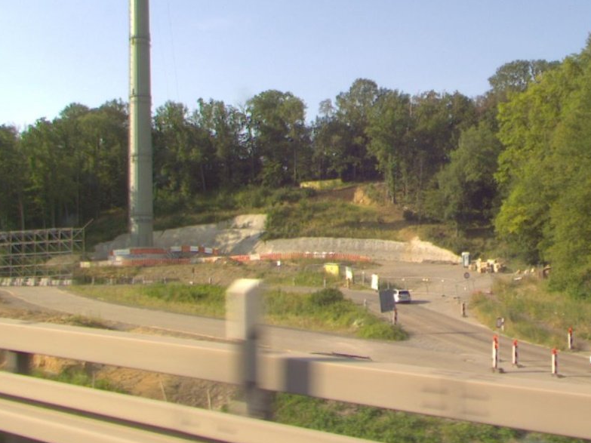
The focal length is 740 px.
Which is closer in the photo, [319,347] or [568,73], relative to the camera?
[319,347]

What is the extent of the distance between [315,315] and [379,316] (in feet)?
50.2

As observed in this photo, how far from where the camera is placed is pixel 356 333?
59.1 m

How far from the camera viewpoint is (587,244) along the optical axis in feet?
172

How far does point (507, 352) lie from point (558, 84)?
36.0 meters

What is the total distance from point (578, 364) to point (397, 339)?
14844mm

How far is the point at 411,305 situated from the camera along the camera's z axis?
76.1m

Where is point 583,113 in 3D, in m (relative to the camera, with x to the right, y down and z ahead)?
(21.86, -7.89, 53.79)

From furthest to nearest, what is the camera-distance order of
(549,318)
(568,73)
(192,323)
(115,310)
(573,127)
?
(115,310), (568,73), (192,323), (549,318), (573,127)

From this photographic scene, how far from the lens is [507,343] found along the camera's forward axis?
4991 cm

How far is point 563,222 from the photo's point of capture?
5100 centimetres

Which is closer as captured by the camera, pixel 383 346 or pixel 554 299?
pixel 383 346

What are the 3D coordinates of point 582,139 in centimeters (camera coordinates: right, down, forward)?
(2065, -563, 5089)

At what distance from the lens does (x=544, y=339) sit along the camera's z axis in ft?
161

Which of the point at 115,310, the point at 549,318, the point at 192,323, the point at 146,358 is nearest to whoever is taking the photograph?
the point at 146,358

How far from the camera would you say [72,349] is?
50430 mm

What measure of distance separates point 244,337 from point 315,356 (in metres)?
13.4

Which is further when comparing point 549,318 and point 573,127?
point 549,318

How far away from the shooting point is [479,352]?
153 ft

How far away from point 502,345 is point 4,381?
3029cm

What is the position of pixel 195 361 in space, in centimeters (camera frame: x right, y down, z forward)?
(-586, 825, 4700)

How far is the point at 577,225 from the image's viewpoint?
193ft

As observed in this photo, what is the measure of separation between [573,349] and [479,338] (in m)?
7.86
